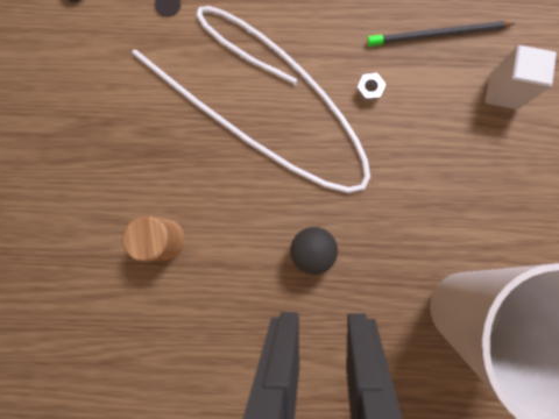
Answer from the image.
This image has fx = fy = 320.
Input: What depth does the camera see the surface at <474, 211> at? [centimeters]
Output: Roughly 24 centimeters
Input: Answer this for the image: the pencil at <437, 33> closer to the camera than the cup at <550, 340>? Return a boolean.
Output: False
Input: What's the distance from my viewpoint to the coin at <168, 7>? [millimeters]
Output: Roughly 292 millimeters
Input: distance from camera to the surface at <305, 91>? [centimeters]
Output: Roughly 27 centimeters
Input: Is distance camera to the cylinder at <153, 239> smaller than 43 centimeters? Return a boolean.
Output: True
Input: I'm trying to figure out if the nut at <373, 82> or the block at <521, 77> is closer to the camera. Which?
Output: The block
